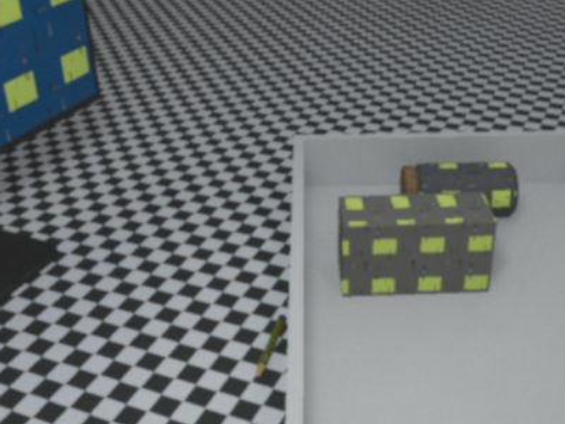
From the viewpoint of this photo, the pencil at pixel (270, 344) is 78.1cm away.
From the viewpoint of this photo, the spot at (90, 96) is 105.9cm away.
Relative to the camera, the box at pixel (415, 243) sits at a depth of 81.9cm.
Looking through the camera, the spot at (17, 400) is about 73.8cm away.
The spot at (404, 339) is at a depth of 79.0cm.
